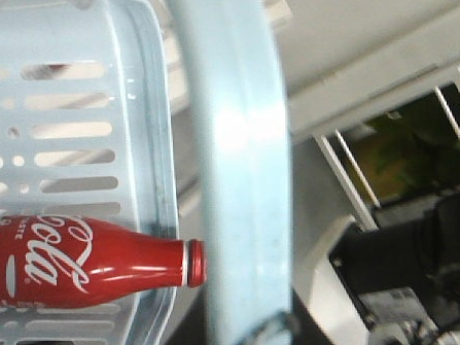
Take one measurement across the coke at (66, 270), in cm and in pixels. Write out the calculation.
Real size ≈ 4.7 cm
Opposite edges: (66, 217), (66, 308)
Size in pixels = 308 - 217 = 91 px
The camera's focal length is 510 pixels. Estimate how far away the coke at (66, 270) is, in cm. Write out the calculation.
Distance from the camera = focal length × real size / size in pixels = 510 × 4.7 / 91 = 26.3 cm
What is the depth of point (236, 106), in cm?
7.0
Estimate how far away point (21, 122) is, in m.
0.304
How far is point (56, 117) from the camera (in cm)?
30.3
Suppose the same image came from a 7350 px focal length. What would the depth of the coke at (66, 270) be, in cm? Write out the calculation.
Distance from the camera = focal length × real size / size in pixels = 7350 × 4.7 / 91 = 379.6 cm
